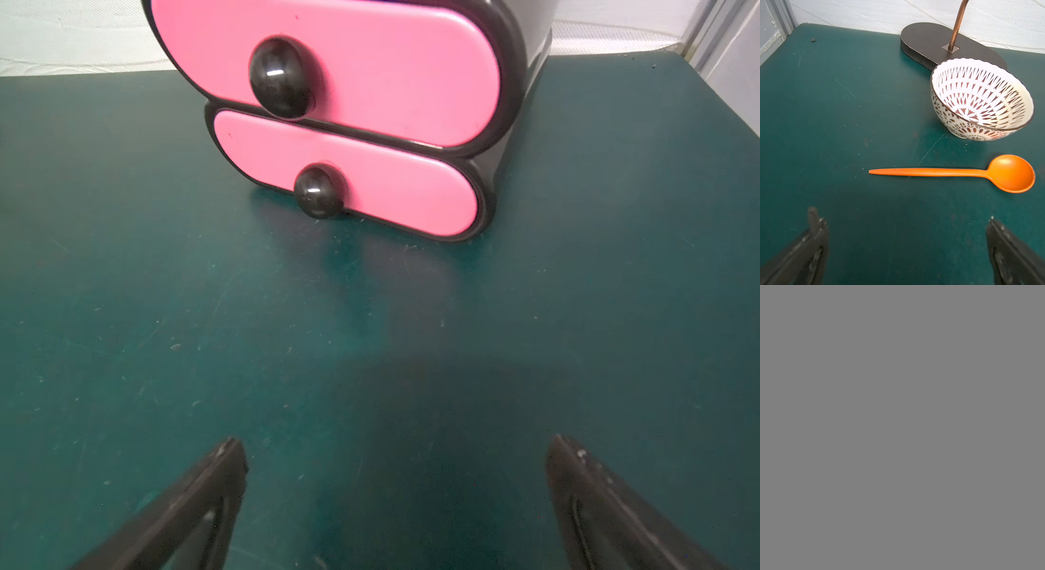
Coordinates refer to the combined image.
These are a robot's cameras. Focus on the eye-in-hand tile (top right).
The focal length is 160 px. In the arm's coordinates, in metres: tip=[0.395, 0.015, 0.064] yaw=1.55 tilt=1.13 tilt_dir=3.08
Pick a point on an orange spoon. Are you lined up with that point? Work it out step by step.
Orange spoon: at (954, 173)
Spot straight below the gripper: (902, 241)
Offset right in the picture ≈ 0.056 m
Offset up in the picture ≈ 0.060 m
Picture right, in the arm's axes = (cos(yaw), sin(yaw)) = (cos(1.55), sin(1.55)) = (0.021, 1.000)
Picture up, in the arm's axes = (-sin(yaw), cos(yaw)) = (-1.000, 0.021)
Move = offset right * picture right + offset up * picture up = 0.056 * (0.021, 1.000) + 0.060 * (-1.000, 0.021) = (-0.059, 0.057) m
Target = tip + move = (0.395, 0.015) + (-0.059, 0.057) = (0.336, 0.072) m
Length of the move = sqrt((-0.059)^2 + 0.057^2) = 0.082 m
Lined up (within 0.02 m)? 0.082 >= 0.02, so no
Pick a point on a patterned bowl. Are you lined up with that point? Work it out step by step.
Patterned bowl: at (979, 98)
Spot straight below the gripper: (902, 241)
Offset right in the picture ≈ 0.099 m
Offset up in the picture ≈ 0.152 m
Picture right, in the arm's axes = (cos(yaw), sin(yaw)) = (cos(1.55), sin(1.55)) = (0.021, 1.000)
Picture up, in the arm's axes = (-sin(yaw), cos(yaw)) = (-1.000, 0.021)
Move = offset right * picture right + offset up * picture up = 0.099 * (0.021, 1.000) + 0.152 * (-1.000, 0.021) = (-0.150, 0.102) m
Target = tip + move = (0.395, 0.015) + (-0.150, 0.102) = (0.245, 0.117) m
Length of the move = sqrt((-0.150)^2 + 0.102^2) = 0.181 m
Lined up (within 0.02 m)? 0.181 >= 0.02, so no
